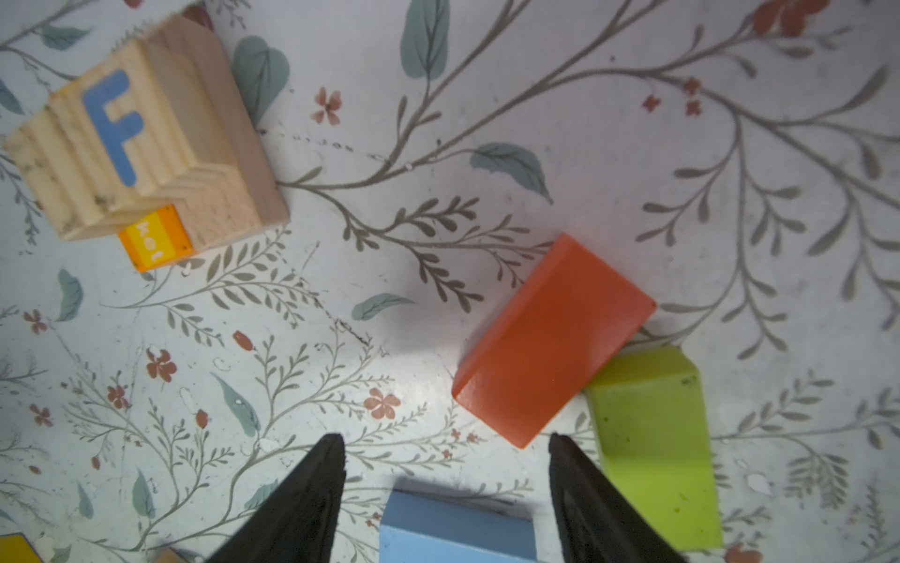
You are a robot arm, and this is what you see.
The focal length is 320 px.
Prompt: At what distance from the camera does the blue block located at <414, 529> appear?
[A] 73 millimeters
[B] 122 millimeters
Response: B

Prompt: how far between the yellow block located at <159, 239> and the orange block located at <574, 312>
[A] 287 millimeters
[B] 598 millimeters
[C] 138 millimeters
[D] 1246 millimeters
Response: C

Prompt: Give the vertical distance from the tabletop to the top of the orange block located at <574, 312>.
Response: 16 millimeters

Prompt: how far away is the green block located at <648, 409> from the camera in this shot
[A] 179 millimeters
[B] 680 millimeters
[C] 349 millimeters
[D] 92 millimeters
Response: D

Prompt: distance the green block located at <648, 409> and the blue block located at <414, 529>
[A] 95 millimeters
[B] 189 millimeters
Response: A

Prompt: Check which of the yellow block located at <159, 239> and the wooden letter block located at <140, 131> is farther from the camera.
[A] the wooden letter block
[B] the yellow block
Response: B

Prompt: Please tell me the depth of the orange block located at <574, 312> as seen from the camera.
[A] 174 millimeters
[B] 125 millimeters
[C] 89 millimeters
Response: C

